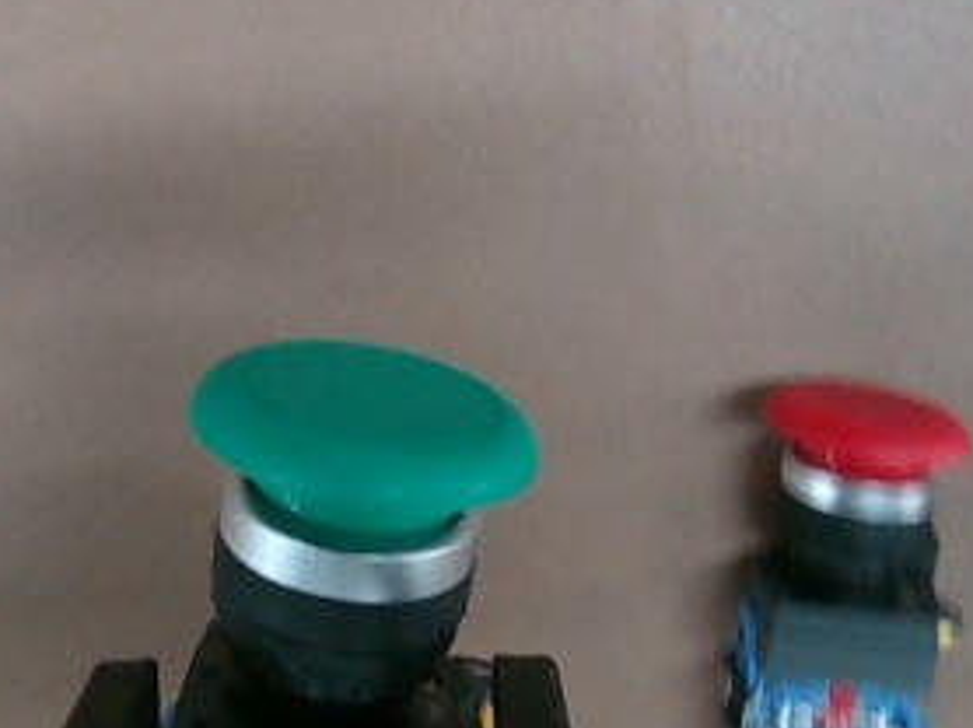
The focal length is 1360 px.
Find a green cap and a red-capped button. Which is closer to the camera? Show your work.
Green cap: pixel (376, 442), depth: about 14.8 cm
Red-capped button: pixel (866, 432), depth: about 25.3 cm
Depths: 14.8 < 25.3
Closer to the camera: green cap
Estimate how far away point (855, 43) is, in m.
0.27
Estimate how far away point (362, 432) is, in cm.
14.9
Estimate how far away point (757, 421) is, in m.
0.28
